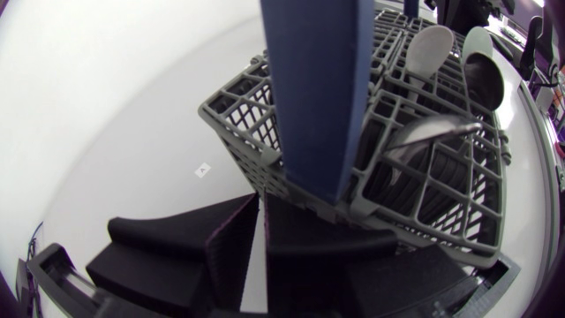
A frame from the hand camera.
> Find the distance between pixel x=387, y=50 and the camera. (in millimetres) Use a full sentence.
As far as I can tell, pixel x=387, y=50 is 99 mm from the camera.
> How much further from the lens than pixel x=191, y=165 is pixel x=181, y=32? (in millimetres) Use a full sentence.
Relative to the camera, pixel x=181, y=32 is deeper than pixel x=191, y=165 by 233 mm.
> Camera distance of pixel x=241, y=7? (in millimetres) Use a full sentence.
Measured from the camera, pixel x=241, y=7 is 591 mm away.
